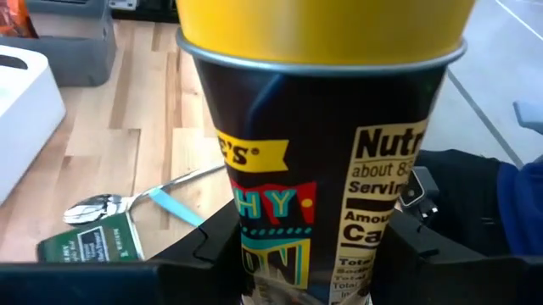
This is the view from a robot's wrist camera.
Question: distance from camera to the spot at (523, 113) (cm)?
Answer: About 62.3cm from the camera.

Question: From the camera, how far is the spot at (471, 97) (cm)?
Answer: Depth: 196.3cm.

Question: Distance of the spot at (487, 91) from the lens (cm)?
Answer: The camera is 204.1cm from the spot at (487, 91).

Question: Which is farther away in this picture, the spot at (347, 69) or the spot at (109, 146)?
Answer: The spot at (109, 146) is further.

Question: Estimate the camera's range to the spot at (455, 125). (in cm)
Answer: Roughly 175.9cm.

Question: Need depth of the spot at (101, 26) from the camera. (in cm)
Answer: 39.0cm, roughly.

